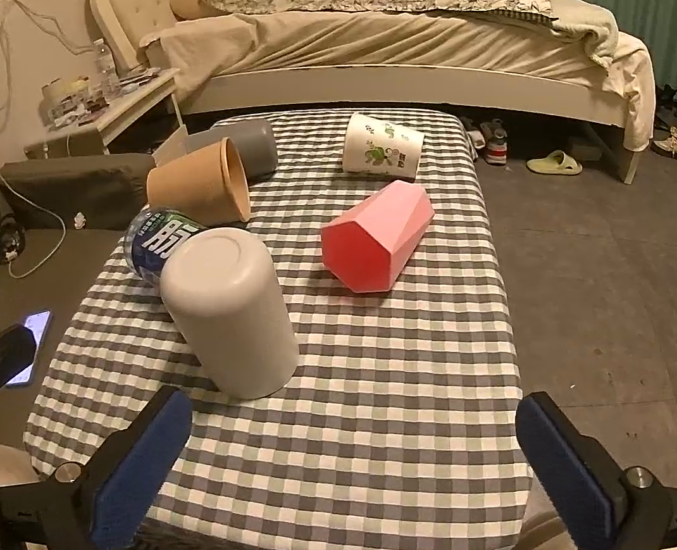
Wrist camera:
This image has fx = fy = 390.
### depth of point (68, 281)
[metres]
~0.665 metres

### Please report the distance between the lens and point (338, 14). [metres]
~1.107 metres

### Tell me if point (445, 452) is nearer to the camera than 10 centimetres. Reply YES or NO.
NO

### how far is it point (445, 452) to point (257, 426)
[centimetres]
~12.3 centimetres

